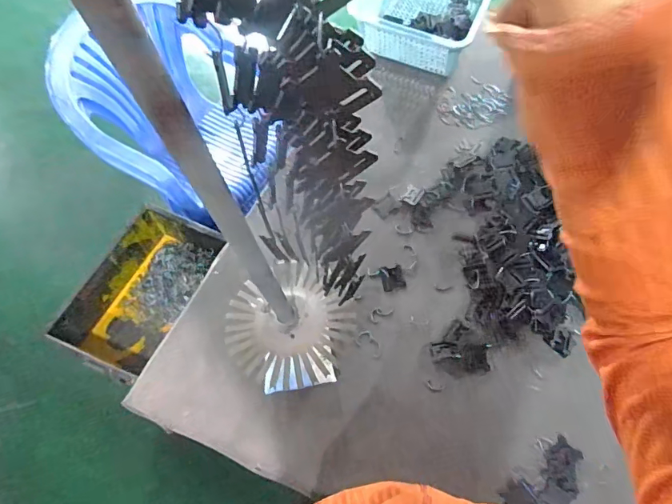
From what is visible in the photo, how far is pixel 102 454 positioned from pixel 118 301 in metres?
0.652

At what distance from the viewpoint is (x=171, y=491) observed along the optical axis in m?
1.396

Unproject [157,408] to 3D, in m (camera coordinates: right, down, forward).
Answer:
(-0.283, 0.255, 0.756)

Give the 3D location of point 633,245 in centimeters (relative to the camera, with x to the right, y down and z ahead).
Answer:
(13.0, -0.3, 18.2)

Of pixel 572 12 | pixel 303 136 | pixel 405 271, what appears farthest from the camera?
pixel 405 271

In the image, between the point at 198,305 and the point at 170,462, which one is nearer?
the point at 198,305

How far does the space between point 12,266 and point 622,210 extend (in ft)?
6.292

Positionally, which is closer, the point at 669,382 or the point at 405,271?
the point at 669,382

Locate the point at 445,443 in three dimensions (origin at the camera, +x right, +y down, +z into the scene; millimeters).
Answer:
(187, 327, 731)

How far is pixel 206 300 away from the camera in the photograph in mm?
910

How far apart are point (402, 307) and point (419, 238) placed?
16.8 centimetres

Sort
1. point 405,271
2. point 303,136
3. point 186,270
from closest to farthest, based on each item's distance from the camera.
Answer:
point 303,136 → point 405,271 → point 186,270

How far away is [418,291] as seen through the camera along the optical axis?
0.859 meters

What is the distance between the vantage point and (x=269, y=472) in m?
0.720

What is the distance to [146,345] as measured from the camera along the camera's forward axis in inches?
41.12

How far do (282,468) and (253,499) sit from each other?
30.57 inches

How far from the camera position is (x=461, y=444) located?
0.729 m

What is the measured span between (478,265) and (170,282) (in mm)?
689

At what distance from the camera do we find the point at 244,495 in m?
1.372

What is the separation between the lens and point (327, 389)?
787mm

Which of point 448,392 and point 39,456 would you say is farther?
point 39,456

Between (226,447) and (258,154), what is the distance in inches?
19.33

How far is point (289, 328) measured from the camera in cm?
72.1
